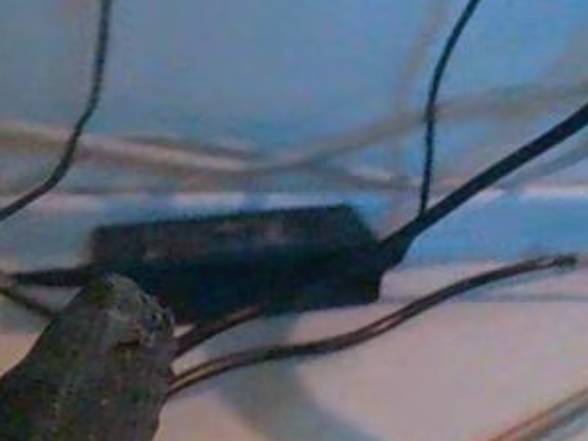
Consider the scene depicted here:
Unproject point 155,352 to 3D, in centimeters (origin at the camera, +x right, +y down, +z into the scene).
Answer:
(-1.7, 1.6, 9.6)

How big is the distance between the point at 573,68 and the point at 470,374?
15.4 centimetres

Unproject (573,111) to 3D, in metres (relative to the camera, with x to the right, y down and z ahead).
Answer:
(0.136, -0.053, 0.389)

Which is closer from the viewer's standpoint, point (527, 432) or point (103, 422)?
point (103, 422)

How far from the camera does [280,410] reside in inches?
12.78

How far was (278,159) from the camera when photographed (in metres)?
0.40

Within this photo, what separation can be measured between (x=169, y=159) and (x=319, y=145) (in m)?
0.07

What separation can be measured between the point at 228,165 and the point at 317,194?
0.154 ft

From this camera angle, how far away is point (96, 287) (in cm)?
9.9

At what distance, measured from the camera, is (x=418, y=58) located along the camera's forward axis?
380 millimetres

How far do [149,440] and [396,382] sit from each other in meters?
0.26

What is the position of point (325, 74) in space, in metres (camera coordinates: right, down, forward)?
(0.015, -0.068, 0.384)

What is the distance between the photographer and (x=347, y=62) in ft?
1.25

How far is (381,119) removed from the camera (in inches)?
15.46

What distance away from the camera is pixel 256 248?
0.39m

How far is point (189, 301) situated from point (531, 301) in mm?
173

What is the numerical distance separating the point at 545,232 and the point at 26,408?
15.02 inches

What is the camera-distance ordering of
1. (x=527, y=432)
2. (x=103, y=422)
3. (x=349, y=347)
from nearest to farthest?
(x=103, y=422), (x=527, y=432), (x=349, y=347)

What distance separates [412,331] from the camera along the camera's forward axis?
38.2cm

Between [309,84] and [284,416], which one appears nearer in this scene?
[284,416]

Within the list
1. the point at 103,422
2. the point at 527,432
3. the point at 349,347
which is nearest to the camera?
the point at 103,422

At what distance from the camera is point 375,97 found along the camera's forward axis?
15.29 inches

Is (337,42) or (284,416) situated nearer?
(284,416)
